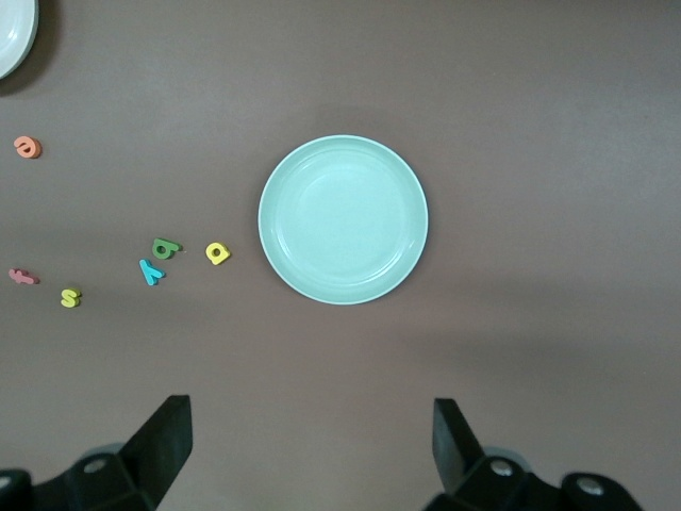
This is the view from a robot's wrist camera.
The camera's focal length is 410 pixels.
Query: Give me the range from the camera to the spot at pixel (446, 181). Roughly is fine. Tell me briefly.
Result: Measured from the camera, the spot at pixel (446, 181) is 0.49 m away.
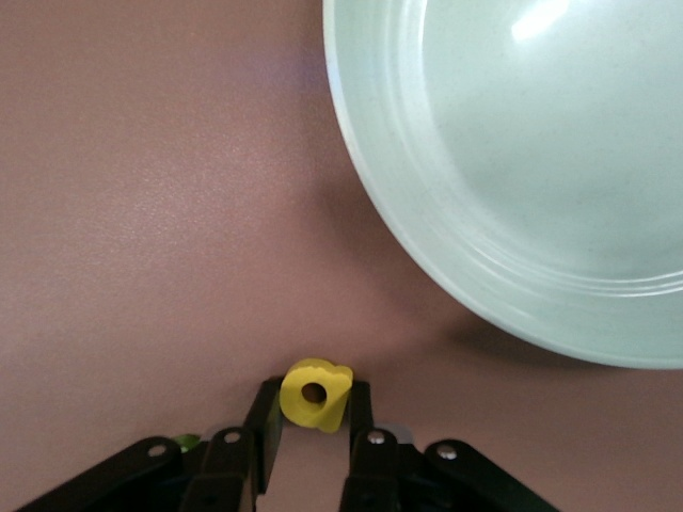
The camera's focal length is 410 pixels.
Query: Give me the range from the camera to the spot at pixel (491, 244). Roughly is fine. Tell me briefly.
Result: Measured from the camera, the spot at pixel (491, 244) is 0.14 m away.
